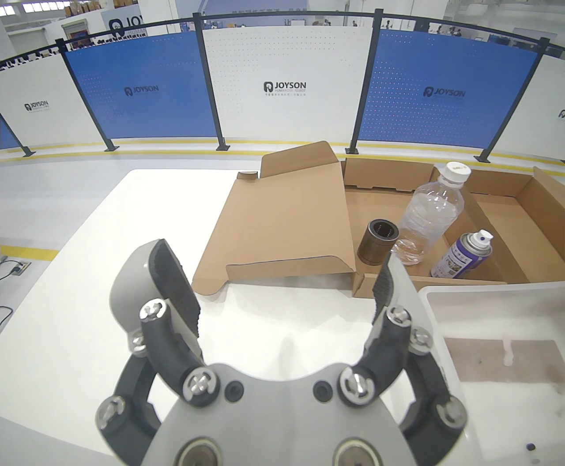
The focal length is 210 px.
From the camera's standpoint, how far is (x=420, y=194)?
11.77 inches

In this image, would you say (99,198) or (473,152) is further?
(473,152)

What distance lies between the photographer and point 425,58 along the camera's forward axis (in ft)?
5.50

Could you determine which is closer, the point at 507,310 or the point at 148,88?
the point at 507,310

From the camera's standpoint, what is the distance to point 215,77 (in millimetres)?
1978

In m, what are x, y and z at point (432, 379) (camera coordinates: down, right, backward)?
(0.048, 0.054, -0.069)

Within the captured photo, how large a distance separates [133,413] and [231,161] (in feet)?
7.95

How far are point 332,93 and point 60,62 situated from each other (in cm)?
288.5

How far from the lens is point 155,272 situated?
0.299ft

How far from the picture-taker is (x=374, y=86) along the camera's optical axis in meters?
1.90

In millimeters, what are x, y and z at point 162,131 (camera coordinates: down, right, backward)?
(-1317, -1380, -2455)

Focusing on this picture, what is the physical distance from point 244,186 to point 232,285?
0.895 ft

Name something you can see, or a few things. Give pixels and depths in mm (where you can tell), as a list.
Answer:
- black cylinder (377,242): 336 mm
- purple spray can (464,257): 290 mm
- clear bottle (431,217)

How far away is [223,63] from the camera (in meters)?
1.89

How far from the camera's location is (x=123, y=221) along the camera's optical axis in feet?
1.56

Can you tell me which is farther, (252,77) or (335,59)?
(252,77)

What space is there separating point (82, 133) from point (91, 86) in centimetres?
77.4

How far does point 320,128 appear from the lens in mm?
2256
